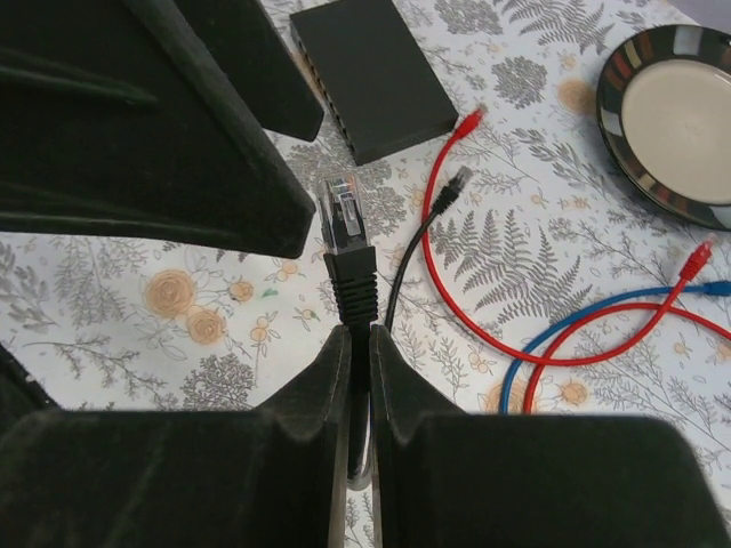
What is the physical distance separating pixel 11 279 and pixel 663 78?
623mm

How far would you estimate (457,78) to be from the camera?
17.33 inches

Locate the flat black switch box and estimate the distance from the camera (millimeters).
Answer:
[371, 74], 404 millimeters

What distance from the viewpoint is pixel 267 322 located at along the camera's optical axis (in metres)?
0.362

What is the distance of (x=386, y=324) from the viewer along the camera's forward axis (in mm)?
366

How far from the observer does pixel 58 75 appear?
0.213ft

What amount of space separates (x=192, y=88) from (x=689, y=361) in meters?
0.447

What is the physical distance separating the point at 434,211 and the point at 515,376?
0.505ft

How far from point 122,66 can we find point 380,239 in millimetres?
326

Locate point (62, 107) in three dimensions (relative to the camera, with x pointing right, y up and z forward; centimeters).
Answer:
(-4.7, 2.6, 6.8)

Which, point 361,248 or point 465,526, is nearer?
point 465,526

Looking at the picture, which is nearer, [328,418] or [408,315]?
[328,418]

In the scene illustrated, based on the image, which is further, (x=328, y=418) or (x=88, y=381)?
(x=88, y=381)

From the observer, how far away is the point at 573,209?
0.411m

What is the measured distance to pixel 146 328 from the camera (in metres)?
0.353

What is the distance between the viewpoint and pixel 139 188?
3.05 inches

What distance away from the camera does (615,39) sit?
18.51 inches

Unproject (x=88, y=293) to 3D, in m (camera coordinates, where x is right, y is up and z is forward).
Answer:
(-0.223, -0.012, 0.357)

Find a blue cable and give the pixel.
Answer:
(580, 313)
